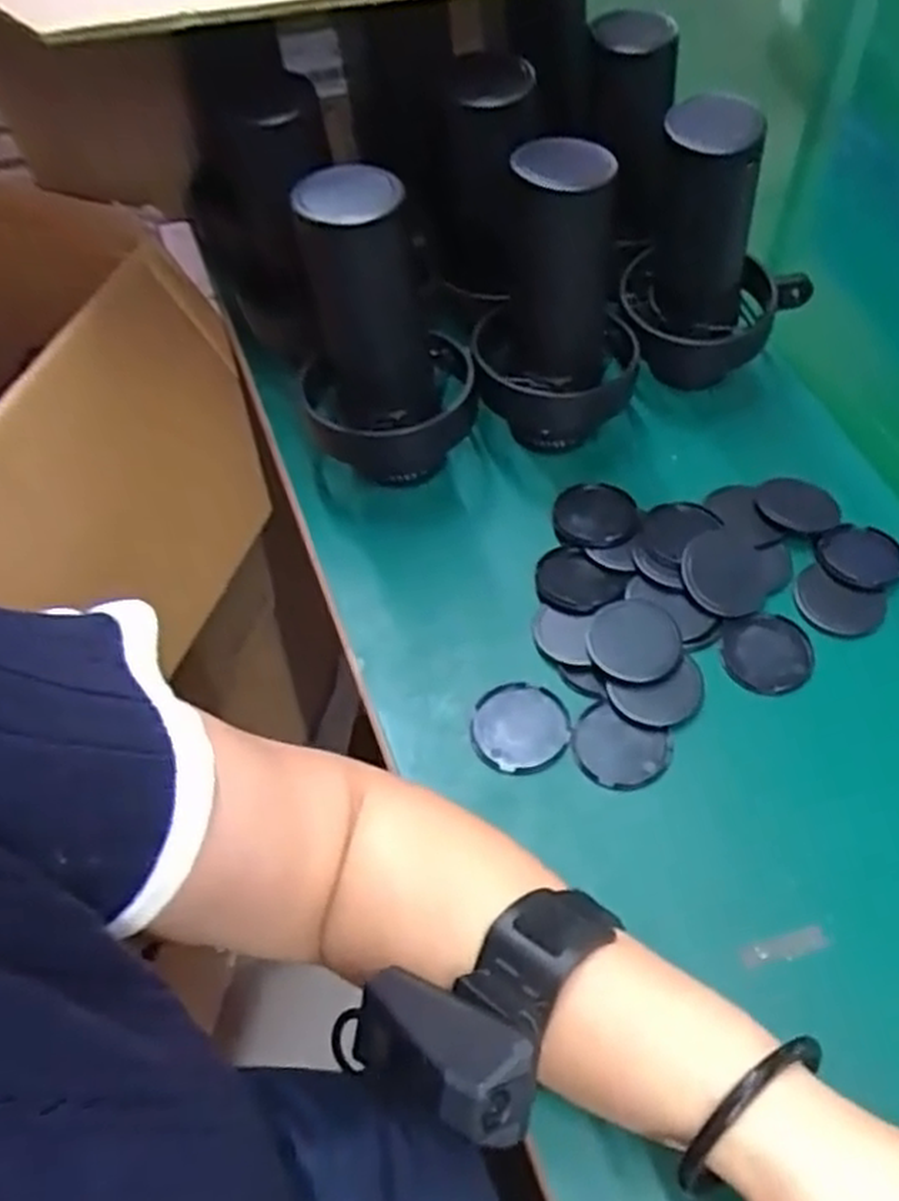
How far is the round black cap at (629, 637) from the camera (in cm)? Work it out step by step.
Opposite edges: (586, 642), (682, 642)
Real size ~ 5.1 cm
Size in the image = 682 - 586 = 96 px
Focal length ~ 880 px
Distance from the camera = focal length * real size / size in the image = 880 * 5.1 / 96 = 46.8 cm
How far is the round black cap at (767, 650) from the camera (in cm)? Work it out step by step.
Opposite edges: (720, 653), (813, 653)
Real size ~ 5.1 cm
Size in the image = 813 - 720 = 93 px
Distance from the camera = focal length * real size / size in the image = 880 * 5.1 / 93 = 48.3 cm
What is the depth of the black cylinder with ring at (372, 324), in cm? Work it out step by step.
Opposite edges: (376, 166), (393, 486)
Real size ~ 17.1 cm
Size in the image = sqrt((393 - 376)**2 + (486 - 166)**2) = 320 px
Distance from the camera = focal length * real size / size in the image = 880 * 17.1 / 320 = 47.0 cm
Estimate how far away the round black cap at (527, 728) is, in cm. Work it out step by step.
Opposite edges: (470, 728), (572, 728)
Real size ~ 5.2 cm
Size in the image = 572 - 470 = 102 px
Distance from the camera = focal length * real size / size in the image = 880 * 5.2 / 102 = 44.9 cm
